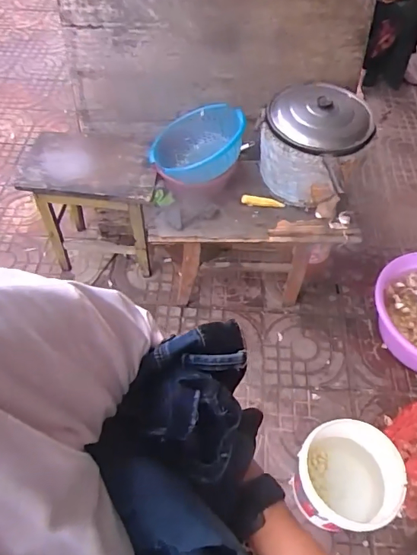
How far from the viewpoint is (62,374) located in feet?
0.876

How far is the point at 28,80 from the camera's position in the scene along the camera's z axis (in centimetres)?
249.0

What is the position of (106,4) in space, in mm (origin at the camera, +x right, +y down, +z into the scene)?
(-309, -829, 1341)

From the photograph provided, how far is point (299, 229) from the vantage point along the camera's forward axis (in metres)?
1.420

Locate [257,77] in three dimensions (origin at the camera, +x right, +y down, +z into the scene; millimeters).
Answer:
(165, -673, 1487)

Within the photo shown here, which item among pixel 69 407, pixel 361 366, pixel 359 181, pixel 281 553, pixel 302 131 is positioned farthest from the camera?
pixel 359 181

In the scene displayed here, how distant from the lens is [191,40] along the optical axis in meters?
1.403

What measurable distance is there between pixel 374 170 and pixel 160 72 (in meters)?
1.223

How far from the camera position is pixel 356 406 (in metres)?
1.512

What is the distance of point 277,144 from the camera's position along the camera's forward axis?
1.288 m

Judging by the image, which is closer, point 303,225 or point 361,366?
point 303,225

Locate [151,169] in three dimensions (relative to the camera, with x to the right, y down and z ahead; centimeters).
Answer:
(-18.8, -35.2, 144.3)

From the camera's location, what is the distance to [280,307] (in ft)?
5.607

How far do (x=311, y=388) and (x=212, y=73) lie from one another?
1127mm

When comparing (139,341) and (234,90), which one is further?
(234,90)

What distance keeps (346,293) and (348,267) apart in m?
0.127

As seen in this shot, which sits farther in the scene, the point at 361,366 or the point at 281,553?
the point at 361,366

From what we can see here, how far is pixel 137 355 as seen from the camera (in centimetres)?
36.6

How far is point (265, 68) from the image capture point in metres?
1.474

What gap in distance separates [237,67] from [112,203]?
61.3cm

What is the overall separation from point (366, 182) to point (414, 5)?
36.88 inches

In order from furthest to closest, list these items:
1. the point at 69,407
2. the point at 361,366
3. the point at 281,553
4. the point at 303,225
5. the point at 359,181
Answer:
the point at 359,181
the point at 361,366
the point at 303,225
the point at 281,553
the point at 69,407

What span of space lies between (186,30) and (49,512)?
146.2 centimetres
